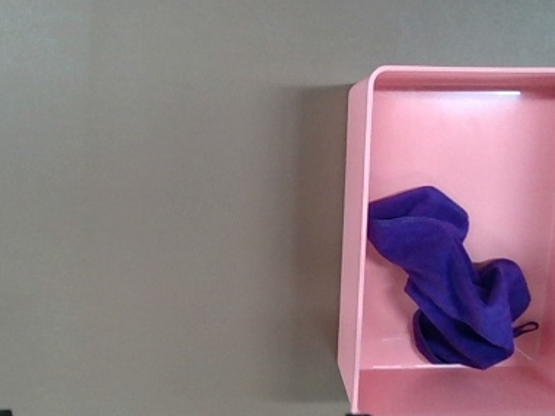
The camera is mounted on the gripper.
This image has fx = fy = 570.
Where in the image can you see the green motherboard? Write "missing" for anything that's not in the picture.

missing

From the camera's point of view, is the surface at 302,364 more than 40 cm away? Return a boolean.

True

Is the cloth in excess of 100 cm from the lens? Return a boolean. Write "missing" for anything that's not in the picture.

False

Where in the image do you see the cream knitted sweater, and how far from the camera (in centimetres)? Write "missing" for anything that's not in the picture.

missing

